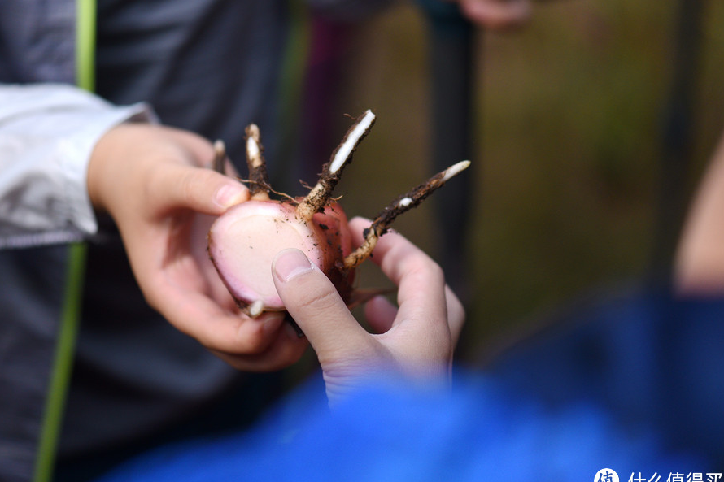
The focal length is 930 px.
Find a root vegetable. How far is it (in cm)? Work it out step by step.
Position in the image: (299, 226)
Edges: (215, 264), (468, 161)
Size in the image = sqrt((468 - 215)^2 + (264 - 161)^2) = 273 px
Physical size: about 13.0 cm
Distance = focal length * physical size / size in the image = 930 * 13.0 / 273 = 44.3 cm
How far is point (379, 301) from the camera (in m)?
0.497
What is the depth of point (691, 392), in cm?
56.4
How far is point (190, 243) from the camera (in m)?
0.515
